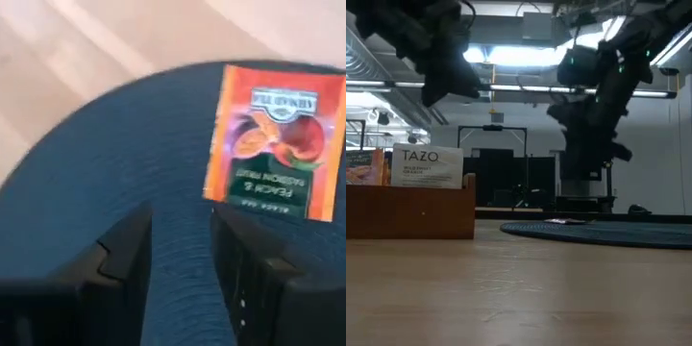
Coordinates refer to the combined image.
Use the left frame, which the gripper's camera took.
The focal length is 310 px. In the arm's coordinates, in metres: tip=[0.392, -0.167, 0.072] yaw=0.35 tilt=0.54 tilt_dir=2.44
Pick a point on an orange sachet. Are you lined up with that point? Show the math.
Orange sachet: pixel (278, 144)
Where the gripper would land: (206, 217)
Gap right in the image ≈ 0.040 m
Gap up in the image ≈ 0.041 m
Image right, in the arm's axes = (cos(yaw), sin(yaw)) = (cos(0.35), sin(0.35)) = (0.939, 0.343)
Image up, in the arm's axes = (-sin(yaw), cos(yaw)) = (-0.343, 0.939)
Move = gap right × image right + gap up × image up = 0.040 × (0.939, 0.343) + 0.041 × (-0.343, 0.939) = (0.023, 0.052) m
New position = tip + move = (0.392, -0.167) + (0.023, 0.052) = (0.415, -0.115) m
Length of the move = √(0.023² + 0.052²) = 0.057 m
Lined up (within 0.02 m)? 0.057 ≥ 0.02, so no
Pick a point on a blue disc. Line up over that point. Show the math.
Blue disc: pixel (85, 192)
Where the gripper would land: (206, 217)
Gap right in the image ≈ -0.077 m
Gap up in the image ≈ 0.014 m
Image right, in the arm's axes = (cos(yaw), sin(yaw)) = (cos(0.35), sin(0.35)) = (0.939, 0.343)
Image up, in the arm's axes = (-sin(yaw), cos(yaw)) = (-0.343, 0.939)
Move = gap right × image right + gap up × image up = -0.077 × (0.939, 0.343) + 0.014 × (-0.343, 0.939) = (-0.077, -0.013) m
New position = tip + move = (0.392, -0.167) + (-0.077, -0.013) = (0.315, -0.180) m
Length of the move = √((-0.077)² + (-0.013)²) = 0.078 m
Lined up already (within 0.02 m)? 0.078 ≥ 0.02, so no
